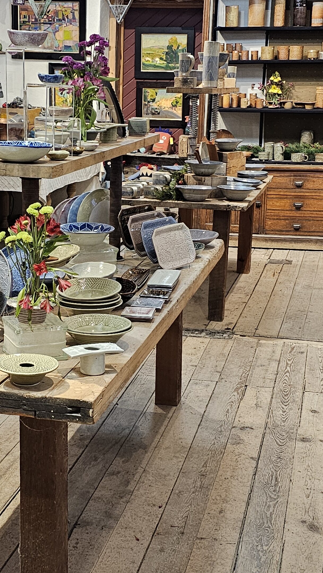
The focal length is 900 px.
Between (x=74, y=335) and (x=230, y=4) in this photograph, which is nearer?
(x=74, y=335)

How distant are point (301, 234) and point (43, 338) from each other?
6415 mm

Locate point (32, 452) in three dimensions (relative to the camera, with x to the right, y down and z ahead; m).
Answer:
(-0.35, 0.45, 2.43)

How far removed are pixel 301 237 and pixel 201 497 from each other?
5.63 m

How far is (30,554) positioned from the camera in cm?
253

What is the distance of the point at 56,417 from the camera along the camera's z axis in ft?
7.69

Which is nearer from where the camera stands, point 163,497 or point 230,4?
point 163,497

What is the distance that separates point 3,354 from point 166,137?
536 cm

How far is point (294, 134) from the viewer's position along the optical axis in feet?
31.1

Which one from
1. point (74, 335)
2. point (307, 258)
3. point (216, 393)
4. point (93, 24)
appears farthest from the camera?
point (93, 24)

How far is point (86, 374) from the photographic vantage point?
2554mm

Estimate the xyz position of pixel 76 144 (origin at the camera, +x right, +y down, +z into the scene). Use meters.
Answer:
(-0.37, -0.62, 3.93)

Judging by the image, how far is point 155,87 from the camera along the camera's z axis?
9978mm

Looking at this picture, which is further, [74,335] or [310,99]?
[310,99]

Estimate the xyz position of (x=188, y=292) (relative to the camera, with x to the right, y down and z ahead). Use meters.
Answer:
(0.11, 0.03, 3.64)

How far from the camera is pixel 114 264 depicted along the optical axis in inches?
143

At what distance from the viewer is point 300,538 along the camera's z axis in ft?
10.3

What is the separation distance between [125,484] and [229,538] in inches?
21.5

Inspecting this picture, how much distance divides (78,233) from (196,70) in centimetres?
288

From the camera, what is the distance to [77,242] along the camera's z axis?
3.80 meters

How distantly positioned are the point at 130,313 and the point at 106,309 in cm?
9

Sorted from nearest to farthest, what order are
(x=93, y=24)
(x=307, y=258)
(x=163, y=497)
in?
(x=163, y=497)
(x=307, y=258)
(x=93, y=24)

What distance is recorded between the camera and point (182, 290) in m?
3.58
